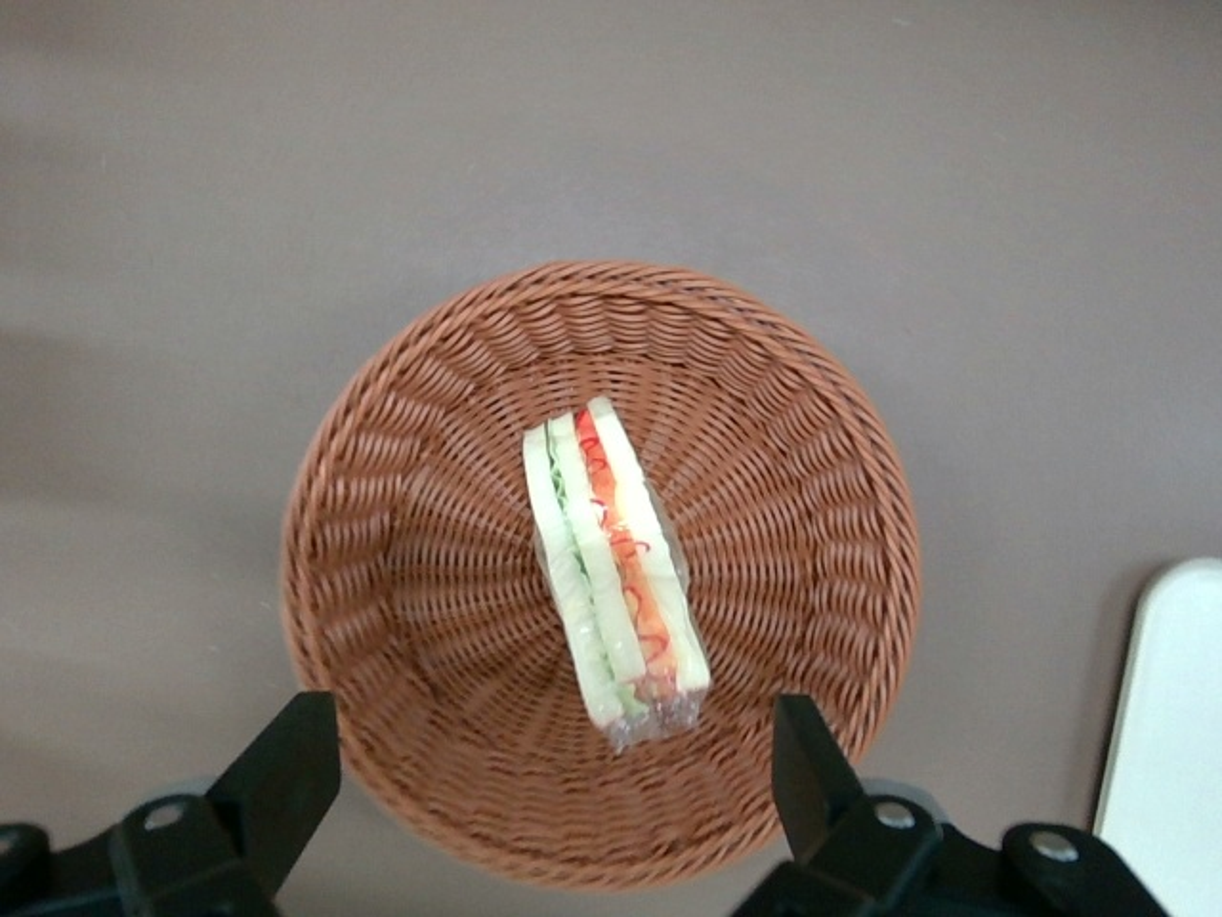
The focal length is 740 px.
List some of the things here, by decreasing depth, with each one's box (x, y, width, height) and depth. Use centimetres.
1. white rectangular object: [1094, 558, 128, 359]; 41.1 cm
2. brown wicker basket: [283, 262, 635, 626]; 37.9 cm
3. wrapped sandwich: [523, 397, 187, 354]; 29.2 cm

